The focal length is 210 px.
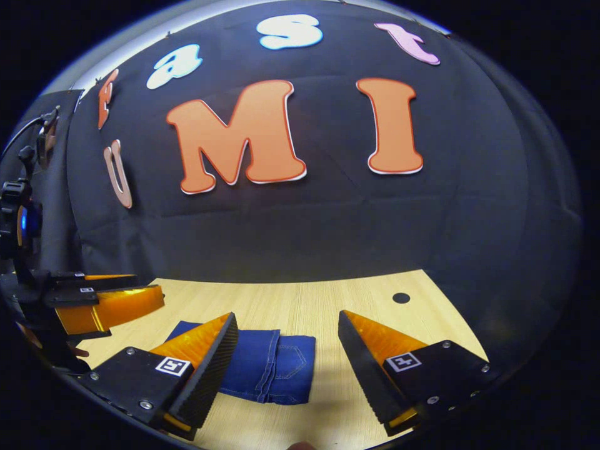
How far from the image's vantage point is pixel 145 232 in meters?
0.601

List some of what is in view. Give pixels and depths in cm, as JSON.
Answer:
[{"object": "table", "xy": [355, 297], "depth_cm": 52.6}]

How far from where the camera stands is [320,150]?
456 millimetres

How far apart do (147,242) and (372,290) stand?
2.749 ft

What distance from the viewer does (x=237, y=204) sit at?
0.526 m

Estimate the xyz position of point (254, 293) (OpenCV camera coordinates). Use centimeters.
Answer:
(-14.6, 25.3, 60.4)

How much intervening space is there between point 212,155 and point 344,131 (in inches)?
13.46

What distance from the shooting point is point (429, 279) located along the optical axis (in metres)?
0.541

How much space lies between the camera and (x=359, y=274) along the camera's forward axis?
0.621m

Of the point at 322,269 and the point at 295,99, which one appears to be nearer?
the point at 295,99

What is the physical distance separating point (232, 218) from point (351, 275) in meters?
0.427

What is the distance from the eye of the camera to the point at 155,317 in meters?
0.459

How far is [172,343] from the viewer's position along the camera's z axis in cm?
8.0

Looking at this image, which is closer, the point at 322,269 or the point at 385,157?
the point at 385,157

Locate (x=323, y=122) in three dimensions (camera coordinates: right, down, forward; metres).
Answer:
(0.062, -0.282, 0.425)

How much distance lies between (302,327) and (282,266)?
24.0 cm

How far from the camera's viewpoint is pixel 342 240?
1.858ft

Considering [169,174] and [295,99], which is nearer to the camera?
[295,99]
